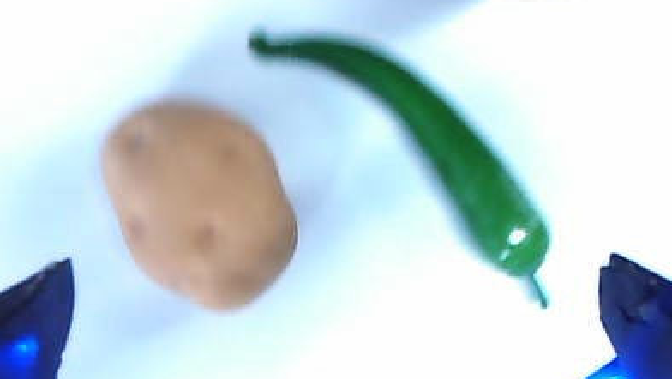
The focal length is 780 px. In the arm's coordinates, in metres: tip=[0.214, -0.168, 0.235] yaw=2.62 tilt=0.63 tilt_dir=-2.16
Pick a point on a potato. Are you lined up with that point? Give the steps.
Potato: pixel (199, 203)
Going straight down, the gripper lands at: (316, 318)
Error right in the picture ≈ -0.045 m
Error up in the picture ≈ 0.040 m
Picture right, in the arm's axes = (cos(yaw), sin(yaw)) = (cos(2.62), sin(2.62)) = (-0.867, 0.498)
Picture up, in the arm's axes = (-sin(yaw), cos(yaw)) = (-0.498, -0.867)
Move = error right × picture right + error up × picture up = -0.045 × (-0.867, 0.498) + 0.040 × (-0.498, -0.867) = (0.019, -0.057) m
Target = tip + move = (0.214, -0.168) + (0.019, -0.057) = (0.233, -0.225) m
Length of the move = √(0.019² + (-0.057)²) = 0.060 m
Lined up (within 0.02 m)? 0.060 ≥ 0.02, so no
